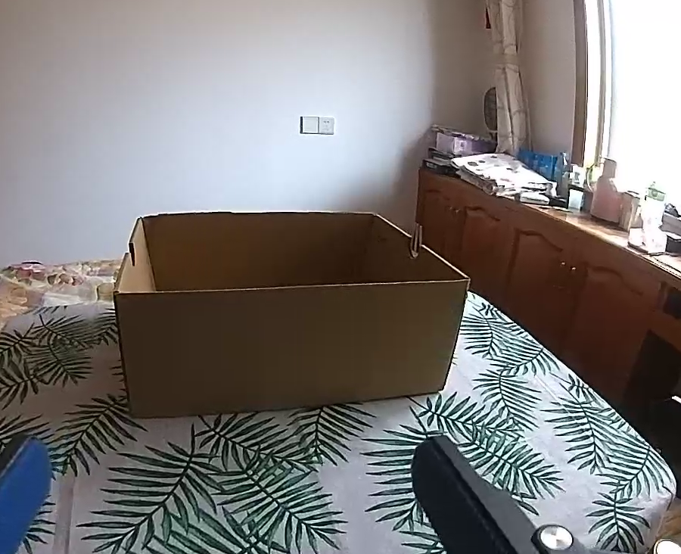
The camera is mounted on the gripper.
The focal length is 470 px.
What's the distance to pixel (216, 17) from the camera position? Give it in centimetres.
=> Maybe 186.8 centimetres.
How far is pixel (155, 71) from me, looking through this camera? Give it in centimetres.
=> That's 186.0 centimetres.
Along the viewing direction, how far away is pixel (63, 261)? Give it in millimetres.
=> 2006 millimetres.
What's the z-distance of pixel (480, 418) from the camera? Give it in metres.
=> Depth: 0.422 metres.
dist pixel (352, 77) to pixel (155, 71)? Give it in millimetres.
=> That's roughly 950 millimetres.
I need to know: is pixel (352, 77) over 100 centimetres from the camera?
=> Yes.
